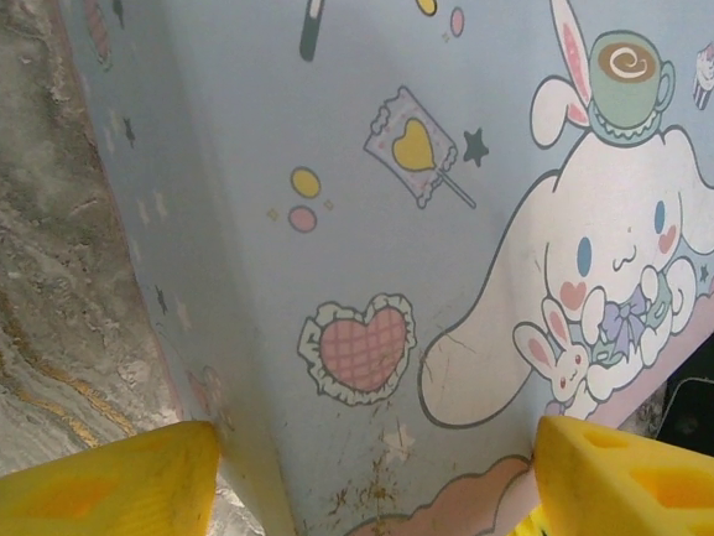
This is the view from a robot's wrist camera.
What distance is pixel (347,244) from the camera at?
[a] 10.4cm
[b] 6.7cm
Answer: [b]
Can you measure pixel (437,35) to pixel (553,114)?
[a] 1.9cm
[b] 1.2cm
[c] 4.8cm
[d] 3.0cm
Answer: [d]
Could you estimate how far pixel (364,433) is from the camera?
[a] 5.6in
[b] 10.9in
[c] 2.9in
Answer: [c]
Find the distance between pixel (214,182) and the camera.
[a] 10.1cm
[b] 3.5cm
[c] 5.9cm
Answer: [c]
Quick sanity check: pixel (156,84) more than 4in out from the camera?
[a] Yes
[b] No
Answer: [b]
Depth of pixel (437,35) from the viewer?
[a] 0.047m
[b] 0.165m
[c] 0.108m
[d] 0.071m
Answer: [d]
